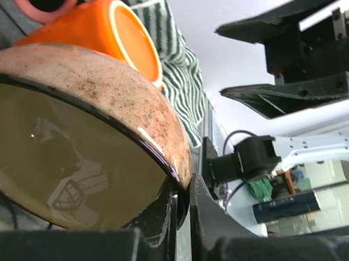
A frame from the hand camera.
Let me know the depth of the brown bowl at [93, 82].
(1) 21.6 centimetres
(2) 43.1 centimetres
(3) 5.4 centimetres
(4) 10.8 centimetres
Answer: (4) 10.8 centimetres
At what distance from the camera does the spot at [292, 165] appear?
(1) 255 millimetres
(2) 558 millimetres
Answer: (2) 558 millimetres
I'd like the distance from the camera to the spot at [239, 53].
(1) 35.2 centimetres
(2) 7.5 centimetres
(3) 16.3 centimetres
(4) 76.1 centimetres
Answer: (4) 76.1 centimetres
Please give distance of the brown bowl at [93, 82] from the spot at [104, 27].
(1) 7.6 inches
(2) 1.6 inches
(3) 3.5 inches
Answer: (3) 3.5 inches
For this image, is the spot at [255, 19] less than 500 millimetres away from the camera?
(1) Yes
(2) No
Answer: (1) Yes
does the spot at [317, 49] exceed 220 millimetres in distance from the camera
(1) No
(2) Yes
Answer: (2) Yes
